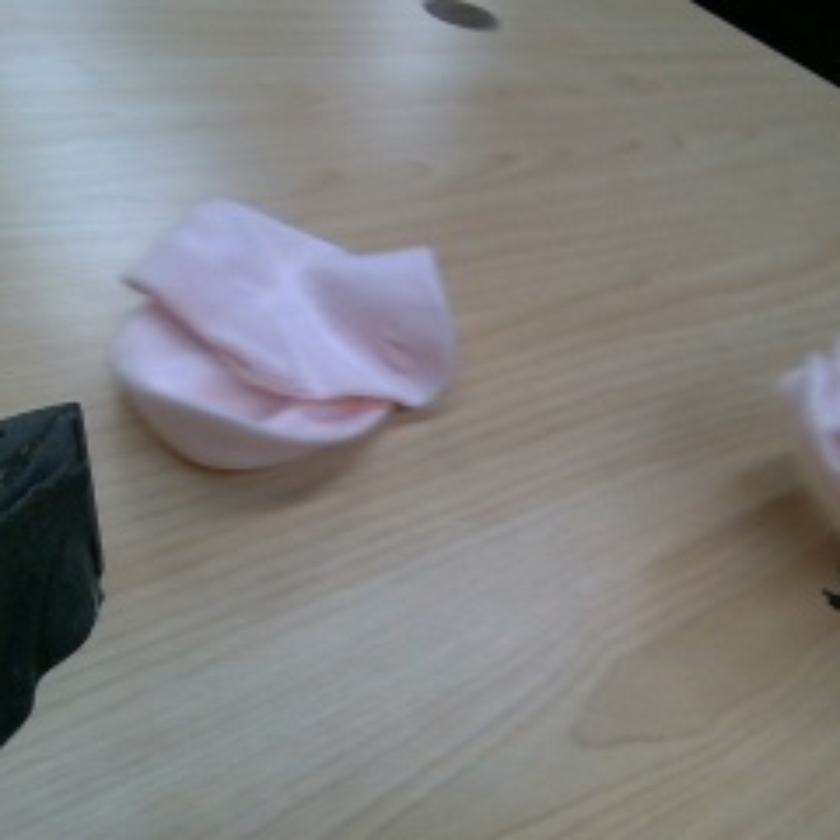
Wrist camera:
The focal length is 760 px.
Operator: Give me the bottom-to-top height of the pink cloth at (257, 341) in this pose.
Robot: 0.028 m
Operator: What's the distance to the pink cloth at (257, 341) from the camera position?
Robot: 0.208 m
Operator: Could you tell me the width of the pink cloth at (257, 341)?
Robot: 0.091 m
